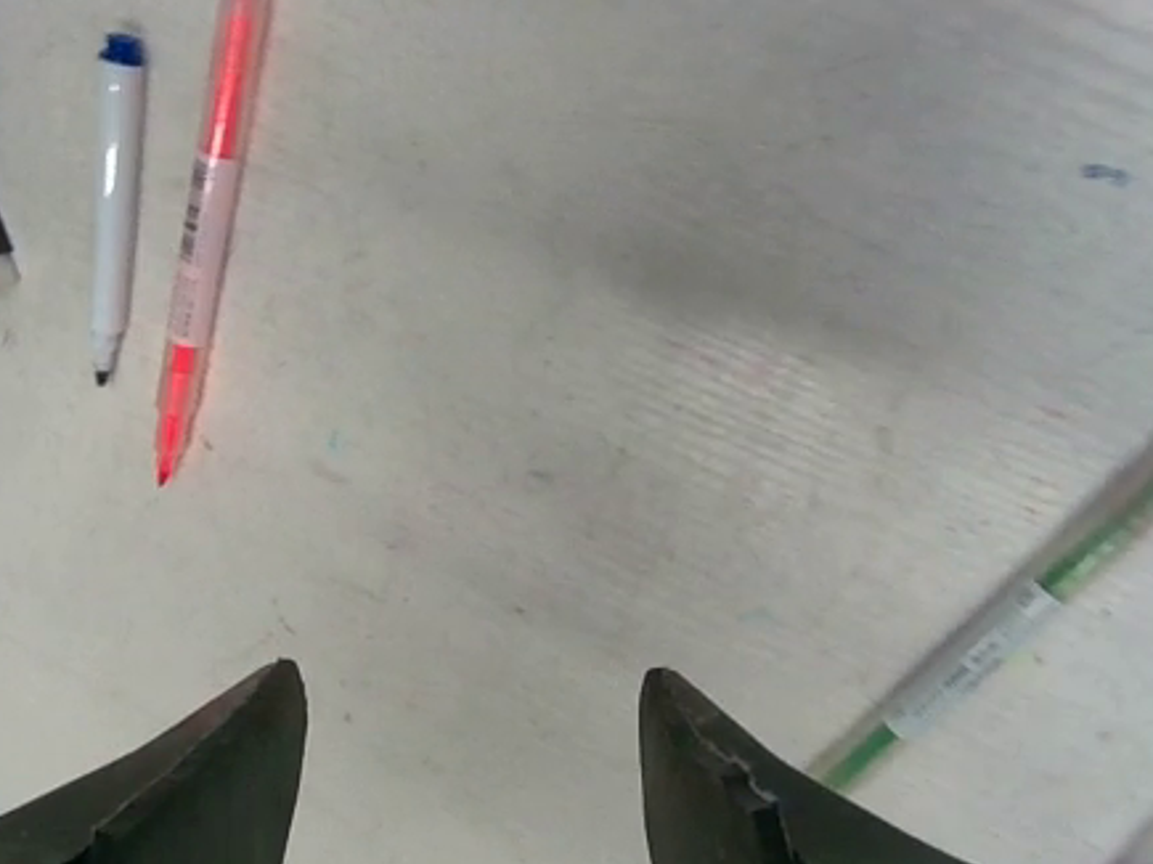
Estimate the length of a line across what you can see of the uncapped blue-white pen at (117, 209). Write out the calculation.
Physical size: about 8.5 cm
Edge pixels: (112, 375), (124, 33)
Apparent size = sqrt((124 - 112)^2 + (375 - 33)^2) = 342 px
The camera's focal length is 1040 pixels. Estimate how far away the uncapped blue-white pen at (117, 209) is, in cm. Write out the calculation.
Depth = focal length * physical size / apparent size = 1040 * 8.5 / 342 = 25.8 cm
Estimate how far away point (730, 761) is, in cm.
10.9
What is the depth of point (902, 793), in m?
0.259
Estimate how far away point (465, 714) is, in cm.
29.6
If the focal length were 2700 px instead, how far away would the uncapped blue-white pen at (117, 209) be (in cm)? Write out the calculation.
Depth = focal length * physical size / apparent size = 2700 * 8.5 / 342 = 67.1 cm
